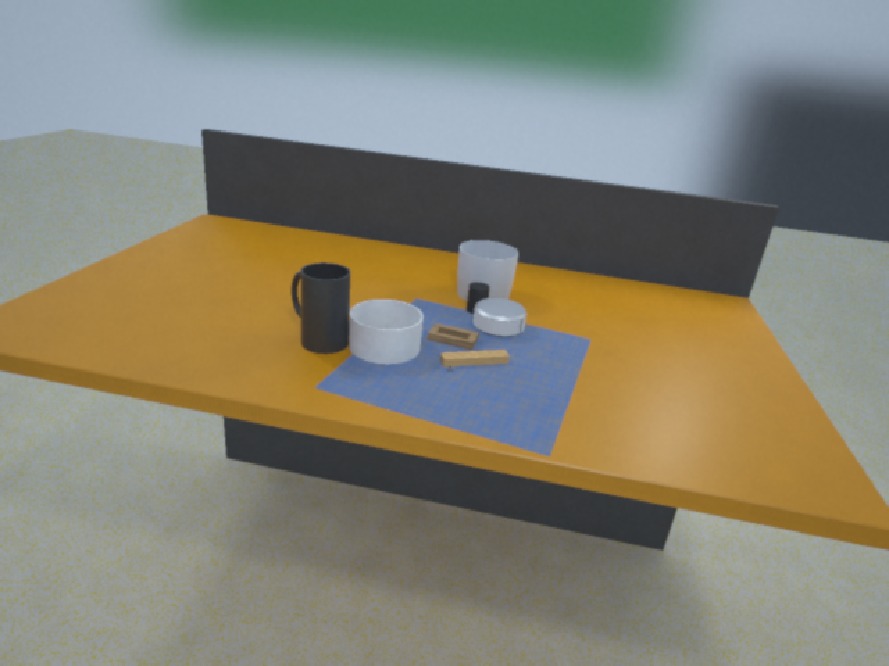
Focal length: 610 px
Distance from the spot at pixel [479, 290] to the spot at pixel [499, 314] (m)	0.075
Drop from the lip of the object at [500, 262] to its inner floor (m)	0.084
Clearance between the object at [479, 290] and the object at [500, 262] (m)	0.009
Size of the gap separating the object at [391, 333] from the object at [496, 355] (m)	0.034
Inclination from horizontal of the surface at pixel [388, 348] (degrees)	90
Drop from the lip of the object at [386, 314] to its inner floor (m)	0.051
